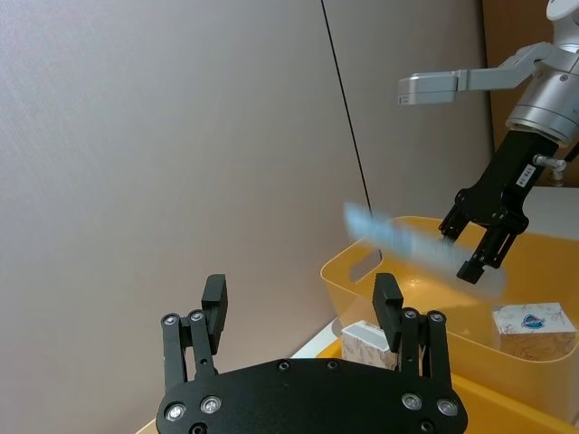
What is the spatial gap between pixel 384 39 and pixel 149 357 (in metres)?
0.58

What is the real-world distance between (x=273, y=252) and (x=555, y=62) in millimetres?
364

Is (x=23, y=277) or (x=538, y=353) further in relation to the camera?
(x=538, y=353)

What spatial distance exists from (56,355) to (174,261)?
142 mm

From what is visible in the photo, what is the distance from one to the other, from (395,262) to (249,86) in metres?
0.37

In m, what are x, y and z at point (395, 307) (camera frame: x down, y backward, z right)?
(0.041, -0.163, 0.049)

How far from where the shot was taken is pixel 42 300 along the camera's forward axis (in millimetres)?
331

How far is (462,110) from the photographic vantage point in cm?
76.0

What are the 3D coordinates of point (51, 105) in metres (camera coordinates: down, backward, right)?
(-0.102, -0.318, -0.214)

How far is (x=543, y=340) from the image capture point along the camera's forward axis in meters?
0.36

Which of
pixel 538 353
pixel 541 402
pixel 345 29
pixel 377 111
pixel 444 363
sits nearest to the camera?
pixel 444 363

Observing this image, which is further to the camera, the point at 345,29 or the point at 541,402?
the point at 345,29

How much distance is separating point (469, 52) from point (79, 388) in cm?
88.4

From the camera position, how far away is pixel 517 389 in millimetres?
300

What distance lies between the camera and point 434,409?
0.360ft

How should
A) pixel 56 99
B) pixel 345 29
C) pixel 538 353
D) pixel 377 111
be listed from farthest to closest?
1. pixel 377 111
2. pixel 345 29
3. pixel 538 353
4. pixel 56 99

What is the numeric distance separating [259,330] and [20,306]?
0.28m

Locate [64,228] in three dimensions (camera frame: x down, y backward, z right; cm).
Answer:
(0.9, -33.6, -21.3)

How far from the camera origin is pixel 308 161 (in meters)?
0.52

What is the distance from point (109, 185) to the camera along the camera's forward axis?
1.170ft

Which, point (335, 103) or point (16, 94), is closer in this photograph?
point (16, 94)

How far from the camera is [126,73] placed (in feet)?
1.16

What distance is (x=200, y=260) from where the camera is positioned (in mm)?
428
